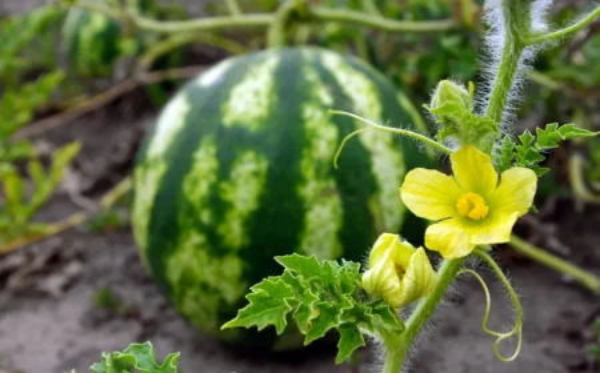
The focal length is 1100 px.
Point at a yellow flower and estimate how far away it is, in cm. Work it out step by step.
Location: (468, 201)
Edges: (410, 209), (535, 192)
Size in pixels = √((535 − 410)² + (209 − 192)²) = 126 px
Physical size ≈ 3.5 cm
Distance from the camera = focal length × physical size / size in pixels = 1100 × 3.5 / 126 = 30.6 cm
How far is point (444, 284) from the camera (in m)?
0.317
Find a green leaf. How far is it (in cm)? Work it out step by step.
Location: (316, 303)
Edges: (248, 295), (399, 320)
Size in pixels = √((399 − 248)² + (320 − 295)²) = 153 px
Physical size ≈ 4.3 cm
Distance from the camera = focal length × physical size / size in pixels = 1100 × 4.3 / 153 = 30.9 cm
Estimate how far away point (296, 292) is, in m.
0.315
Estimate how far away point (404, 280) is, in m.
0.311
